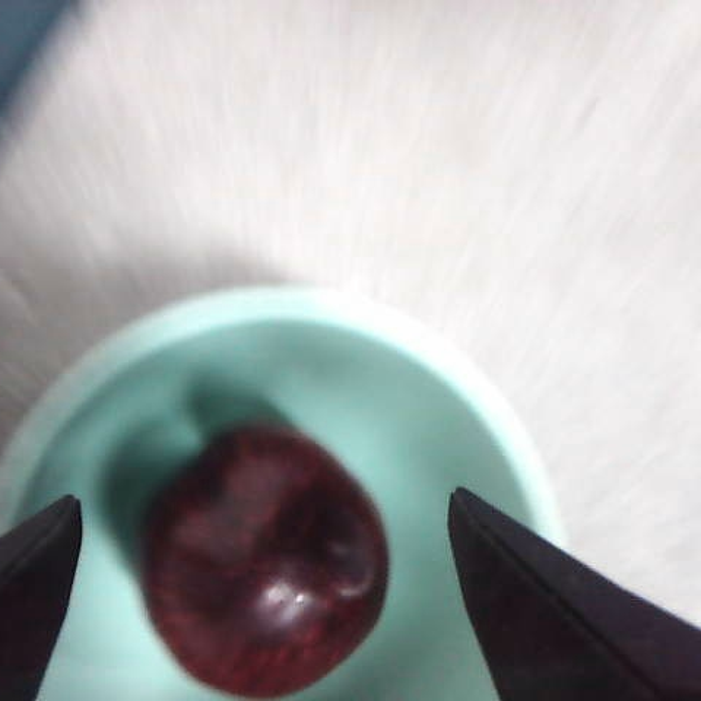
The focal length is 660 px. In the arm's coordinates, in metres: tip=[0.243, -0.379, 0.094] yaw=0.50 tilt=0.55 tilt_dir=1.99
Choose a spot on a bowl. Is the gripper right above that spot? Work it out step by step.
Bowl: pixel (113, 424)
Going straight down, the gripper lands at: (270, 508)
Gap right in the image: about -0.039 m
Gap up in the image: about 0.020 m
Image right, in the arm's axes = (cos(yaw), sin(yaw)) = (cos(0.50), sin(0.50)) = (0.878, 0.479)
Image up, in the arm's axes = (-sin(yaw), cos(yaw)) = (-0.479, 0.878)
Move = gap right * image right + gap up * image up = -0.039 * (0.878, 0.479) + 0.020 * (-0.479, 0.878) = (-0.044, -0.001) m
Target = tip + move = (0.243, -0.379) + (-0.044, -0.001) = (0.199, -0.380) m
Distance to move = sqrt((-0.044)^2 + (-0.001)^2) = 0.044 m
Lined up (within 0.02 m)? 0.044 >= 0.02, so no
